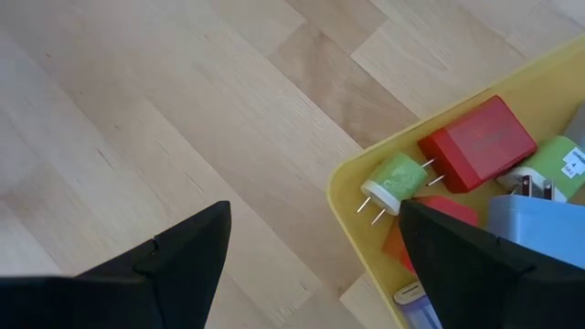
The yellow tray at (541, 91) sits 22.6 cm from the gripper's fingertips.
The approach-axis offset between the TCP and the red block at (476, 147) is 9.0 cm.
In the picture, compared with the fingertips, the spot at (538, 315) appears lower.
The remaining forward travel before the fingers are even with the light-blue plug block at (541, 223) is 4.6 cm.
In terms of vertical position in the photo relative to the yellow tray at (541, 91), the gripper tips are further down.
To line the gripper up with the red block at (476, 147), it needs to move 11.0 cm right.
